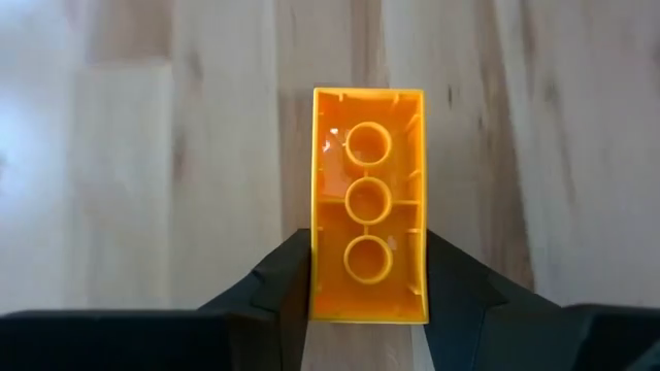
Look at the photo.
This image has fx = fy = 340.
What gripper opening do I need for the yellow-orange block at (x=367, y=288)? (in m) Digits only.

0.030

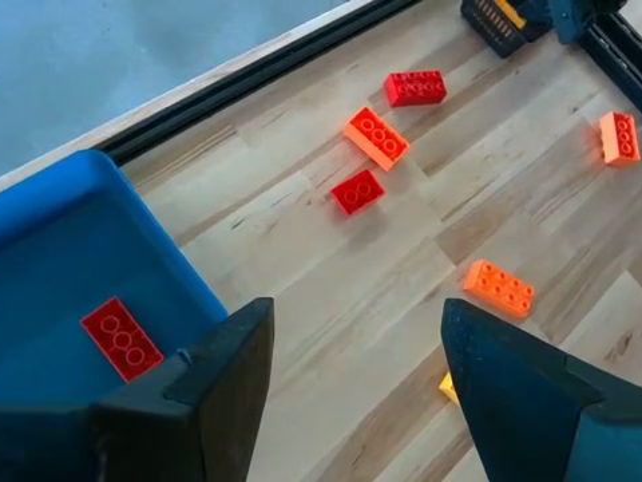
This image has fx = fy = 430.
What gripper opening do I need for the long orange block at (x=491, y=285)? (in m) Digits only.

0.037

